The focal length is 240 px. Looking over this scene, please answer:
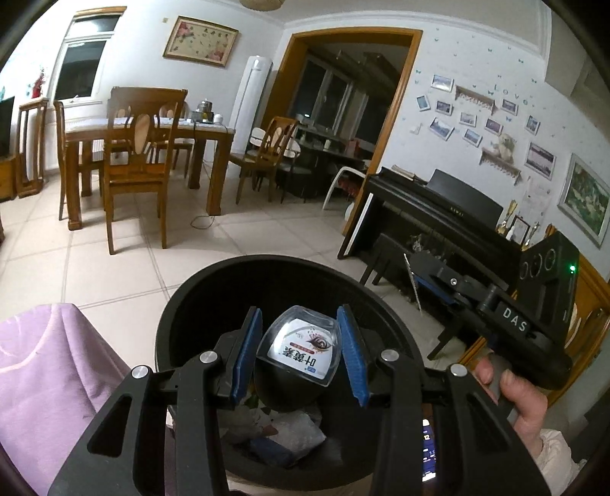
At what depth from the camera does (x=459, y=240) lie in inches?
43.78

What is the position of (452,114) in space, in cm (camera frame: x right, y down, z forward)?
(121.5, -113.0, 134.1)

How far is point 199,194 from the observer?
7.426 ft

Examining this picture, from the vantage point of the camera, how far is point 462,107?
1261 mm

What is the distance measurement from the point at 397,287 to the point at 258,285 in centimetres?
173.5

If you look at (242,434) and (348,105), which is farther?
(348,105)

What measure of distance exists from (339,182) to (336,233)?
0.834 metres

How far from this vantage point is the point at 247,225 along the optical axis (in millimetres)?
1982

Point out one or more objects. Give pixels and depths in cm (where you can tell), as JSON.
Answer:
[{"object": "clear plastic bottle", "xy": [299, 345]}, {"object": "purple cloth", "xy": [50, 366]}, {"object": "black bin", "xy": [236, 279], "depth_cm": 26.9}]

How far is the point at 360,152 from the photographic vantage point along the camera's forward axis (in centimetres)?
384.6

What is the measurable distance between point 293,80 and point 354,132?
172.0 centimetres

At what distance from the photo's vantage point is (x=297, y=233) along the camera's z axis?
2142mm

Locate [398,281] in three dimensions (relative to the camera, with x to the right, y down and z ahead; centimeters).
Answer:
(78.0, 19.8, 175.4)

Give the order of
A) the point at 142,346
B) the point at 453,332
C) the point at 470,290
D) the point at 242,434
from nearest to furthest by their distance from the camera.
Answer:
the point at 470,290 → the point at 242,434 → the point at 142,346 → the point at 453,332

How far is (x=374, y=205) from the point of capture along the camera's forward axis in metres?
1.758

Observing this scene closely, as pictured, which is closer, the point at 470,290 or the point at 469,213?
the point at 470,290

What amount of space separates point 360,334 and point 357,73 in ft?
14.767

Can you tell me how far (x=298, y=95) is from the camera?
3.330m
